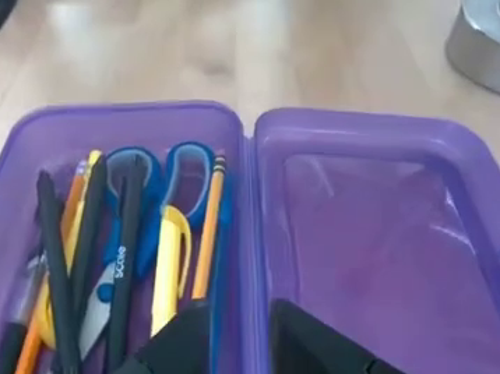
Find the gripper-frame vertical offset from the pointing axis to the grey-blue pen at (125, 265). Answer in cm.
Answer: You'd move 3.1 cm down.
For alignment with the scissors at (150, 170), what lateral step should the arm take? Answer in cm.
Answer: It comes to 4.1 cm to the left.
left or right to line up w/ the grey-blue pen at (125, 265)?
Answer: Left, judging by the image.
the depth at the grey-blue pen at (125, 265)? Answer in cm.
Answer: Depth: 22.7 cm.
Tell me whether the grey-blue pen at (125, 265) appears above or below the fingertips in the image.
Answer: The grey-blue pen at (125, 265) appears above the fingertips in the image.
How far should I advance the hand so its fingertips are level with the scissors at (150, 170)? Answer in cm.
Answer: 17.6 cm forward.
